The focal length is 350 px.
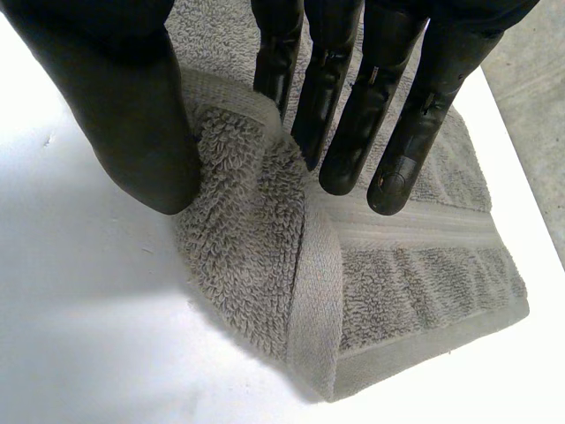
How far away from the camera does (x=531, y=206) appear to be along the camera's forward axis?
53.0cm

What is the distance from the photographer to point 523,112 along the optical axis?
0.57 m

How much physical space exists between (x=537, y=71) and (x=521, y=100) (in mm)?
47

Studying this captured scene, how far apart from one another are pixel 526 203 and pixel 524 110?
0.17 m

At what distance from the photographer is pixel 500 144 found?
53.7 centimetres

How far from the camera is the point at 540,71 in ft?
1.84

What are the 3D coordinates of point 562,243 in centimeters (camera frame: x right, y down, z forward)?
(42.8, 5.2, 52.0)

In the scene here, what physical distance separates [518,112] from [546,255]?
24.5 cm

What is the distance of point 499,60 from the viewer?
60.8cm

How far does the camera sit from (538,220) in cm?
52.5

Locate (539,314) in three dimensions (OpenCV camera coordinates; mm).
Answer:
(318, 129, 420)

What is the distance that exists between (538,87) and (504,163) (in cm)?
16.1

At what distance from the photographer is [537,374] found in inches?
14.61

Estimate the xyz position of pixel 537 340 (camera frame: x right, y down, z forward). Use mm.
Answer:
(296, 151, 395)

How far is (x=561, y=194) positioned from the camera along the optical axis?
0.53 meters

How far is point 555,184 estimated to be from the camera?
1.748ft
